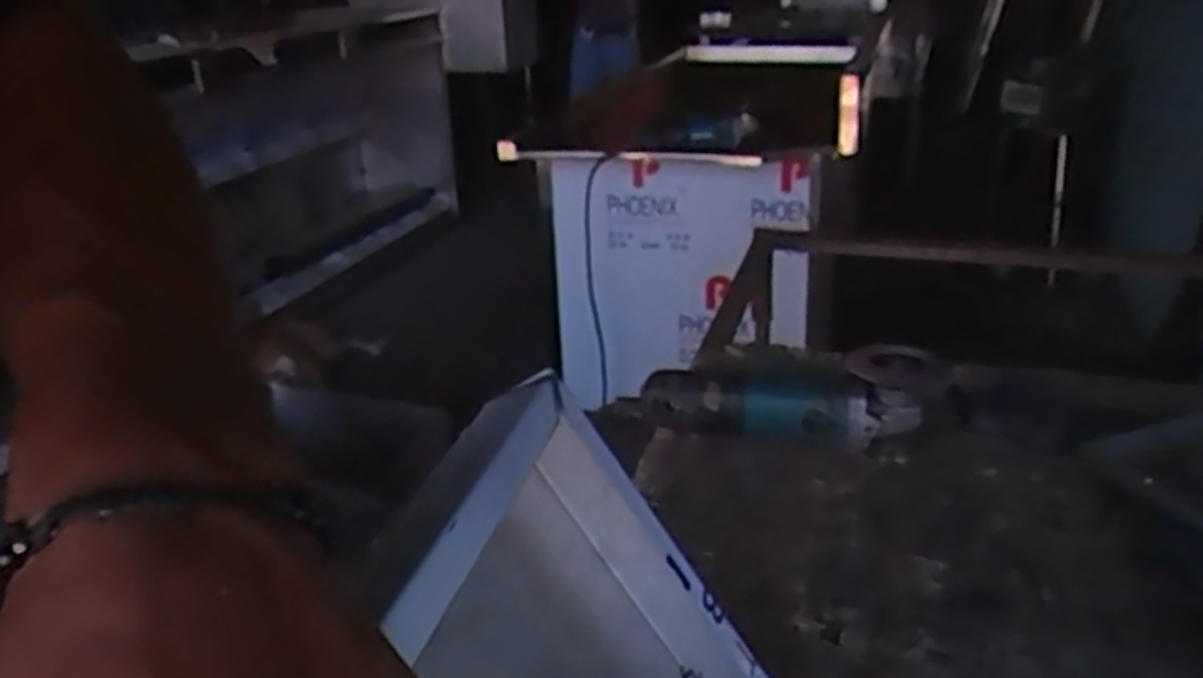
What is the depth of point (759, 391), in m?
0.918
